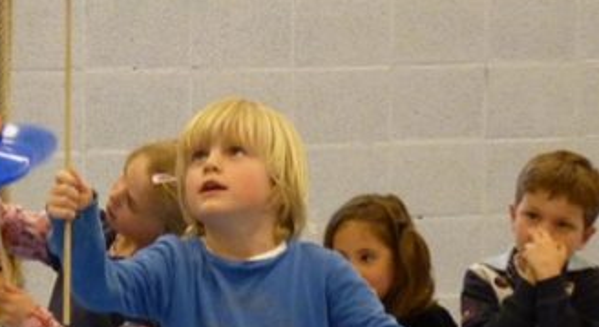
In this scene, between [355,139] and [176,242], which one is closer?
[176,242]

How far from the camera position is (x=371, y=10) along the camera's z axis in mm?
12846

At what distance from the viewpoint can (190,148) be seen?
21.1ft

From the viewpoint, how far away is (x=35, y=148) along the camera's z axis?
256 inches

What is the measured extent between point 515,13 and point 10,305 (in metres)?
7.03

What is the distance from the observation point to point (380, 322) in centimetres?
639

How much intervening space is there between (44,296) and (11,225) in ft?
16.1

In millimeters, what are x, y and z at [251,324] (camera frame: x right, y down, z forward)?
(-71, 236, 6391)

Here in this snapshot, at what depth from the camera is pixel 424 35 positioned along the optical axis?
42.7 ft

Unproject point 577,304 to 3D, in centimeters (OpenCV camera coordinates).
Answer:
(54, 27, 848)

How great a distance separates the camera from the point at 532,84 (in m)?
13.4

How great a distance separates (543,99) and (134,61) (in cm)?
180

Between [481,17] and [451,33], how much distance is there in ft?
0.42

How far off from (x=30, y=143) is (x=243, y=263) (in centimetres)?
39

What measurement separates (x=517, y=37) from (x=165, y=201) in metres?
5.79

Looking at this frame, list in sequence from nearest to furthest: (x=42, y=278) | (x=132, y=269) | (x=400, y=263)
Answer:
(x=132, y=269)
(x=400, y=263)
(x=42, y=278)

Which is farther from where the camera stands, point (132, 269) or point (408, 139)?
point (408, 139)

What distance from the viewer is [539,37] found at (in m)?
13.4

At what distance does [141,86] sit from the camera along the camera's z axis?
12.1 meters

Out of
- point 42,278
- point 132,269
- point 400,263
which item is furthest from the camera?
point 42,278

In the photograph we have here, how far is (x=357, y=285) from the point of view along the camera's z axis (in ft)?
21.2

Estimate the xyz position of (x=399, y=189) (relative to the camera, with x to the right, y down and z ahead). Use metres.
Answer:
(0.30, 0.08, 13.02)

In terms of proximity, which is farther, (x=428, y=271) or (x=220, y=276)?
(x=428, y=271)
